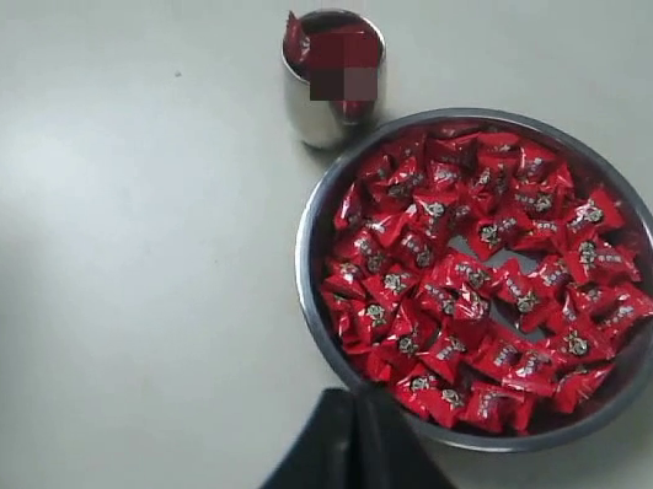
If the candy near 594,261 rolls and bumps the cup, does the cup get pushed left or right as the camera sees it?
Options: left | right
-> left
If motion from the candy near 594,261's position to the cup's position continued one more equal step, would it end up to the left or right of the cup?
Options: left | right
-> left
